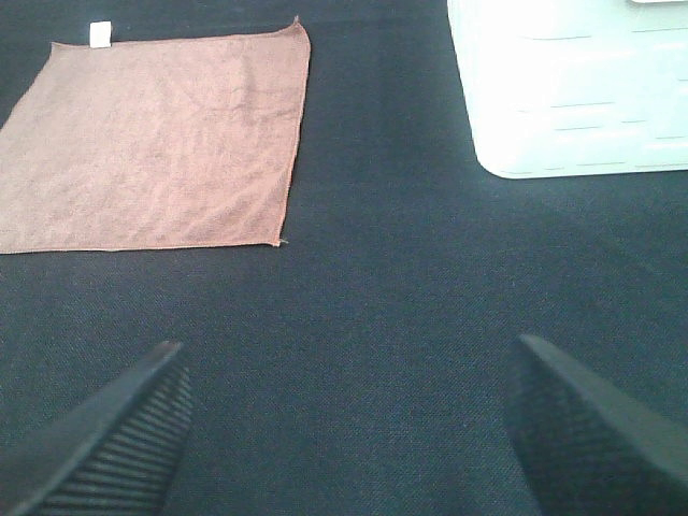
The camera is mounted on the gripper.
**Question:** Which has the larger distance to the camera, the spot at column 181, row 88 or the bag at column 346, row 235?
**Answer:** I can't find the bag in this picture.

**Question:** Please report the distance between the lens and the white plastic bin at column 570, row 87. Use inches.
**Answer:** The depth is 14.9 inches.

